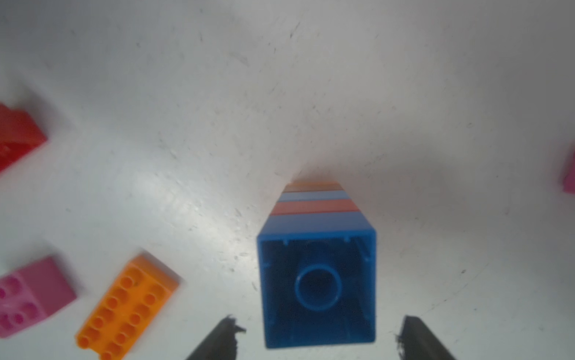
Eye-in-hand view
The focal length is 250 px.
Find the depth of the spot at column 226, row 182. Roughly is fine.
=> 15 centimetres
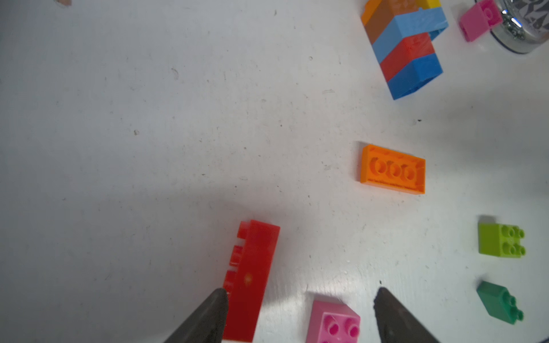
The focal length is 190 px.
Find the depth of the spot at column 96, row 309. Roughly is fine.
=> 12 centimetres
